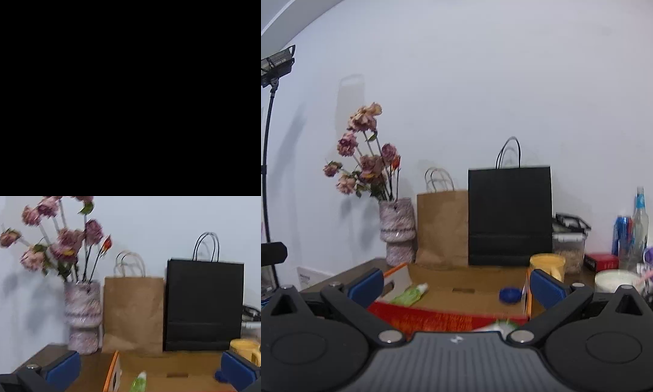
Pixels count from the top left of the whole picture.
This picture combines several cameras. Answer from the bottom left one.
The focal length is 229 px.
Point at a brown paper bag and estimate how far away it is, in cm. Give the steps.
Pixel: (133, 316)
Endpoints: (103, 301), (163, 303)
Apparent size = √((163 − 103)² + (303 − 301)²) = 60 px
Actual size ≈ 20.9 cm
Depth = focal length × actual size ÷ apparent size = 229 × 20.9 ÷ 60 = 79.8 cm
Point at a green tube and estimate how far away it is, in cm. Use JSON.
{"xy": [139, 382], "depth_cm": 50.1}
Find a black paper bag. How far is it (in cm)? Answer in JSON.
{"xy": [204, 306], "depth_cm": 72.6}
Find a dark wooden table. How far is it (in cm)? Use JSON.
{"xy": [91, 377], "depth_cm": 56.0}
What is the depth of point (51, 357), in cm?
67.3
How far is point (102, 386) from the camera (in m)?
0.515
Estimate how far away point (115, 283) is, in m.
0.785
